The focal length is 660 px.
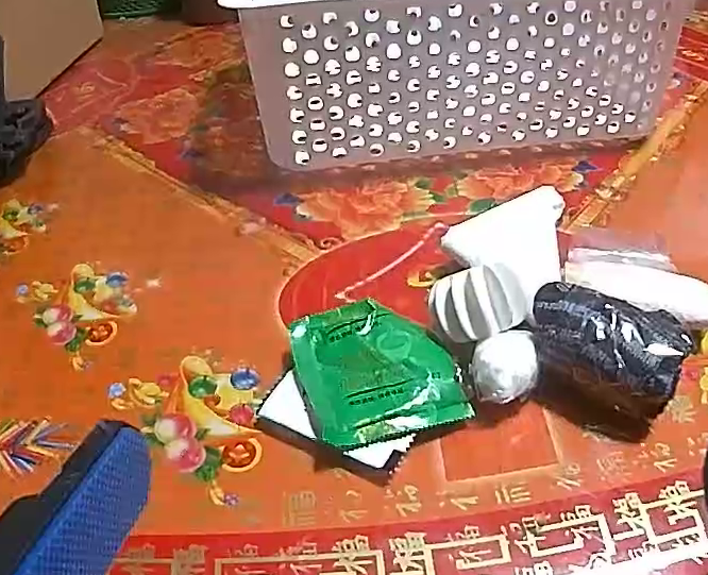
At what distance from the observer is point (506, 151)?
42.7 centimetres

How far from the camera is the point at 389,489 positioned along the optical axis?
251mm

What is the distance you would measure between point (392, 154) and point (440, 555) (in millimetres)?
254

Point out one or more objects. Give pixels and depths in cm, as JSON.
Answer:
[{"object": "white perforated basket", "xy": [456, 46], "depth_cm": 34.6}, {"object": "white ribbed ball", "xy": [477, 303], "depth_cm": 26.9}, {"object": "white pack", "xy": [509, 232], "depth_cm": 32.2}, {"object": "black roll", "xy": [610, 349], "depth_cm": 24.5}, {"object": "green packet", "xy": [376, 370], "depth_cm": 27.5}, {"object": "red patterned table", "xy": [20, 248], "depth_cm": 38.5}]

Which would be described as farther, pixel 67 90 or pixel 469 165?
pixel 67 90

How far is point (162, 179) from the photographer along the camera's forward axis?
1.417 ft

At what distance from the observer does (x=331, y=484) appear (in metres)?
0.255

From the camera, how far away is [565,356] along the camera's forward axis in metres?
0.257

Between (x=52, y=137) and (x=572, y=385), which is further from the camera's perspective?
(x=52, y=137)

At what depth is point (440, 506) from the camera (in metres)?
0.244

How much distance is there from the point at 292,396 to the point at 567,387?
0.396ft

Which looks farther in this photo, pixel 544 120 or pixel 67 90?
pixel 67 90

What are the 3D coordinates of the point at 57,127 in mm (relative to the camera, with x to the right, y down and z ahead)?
(-258, -132, 510)

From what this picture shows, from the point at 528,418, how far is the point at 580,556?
2.69 inches

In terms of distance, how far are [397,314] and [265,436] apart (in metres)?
0.080

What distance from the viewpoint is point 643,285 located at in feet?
0.923

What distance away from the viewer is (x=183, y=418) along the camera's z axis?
284mm

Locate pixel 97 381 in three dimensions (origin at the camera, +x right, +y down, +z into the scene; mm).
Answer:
(-126, 47, 301)
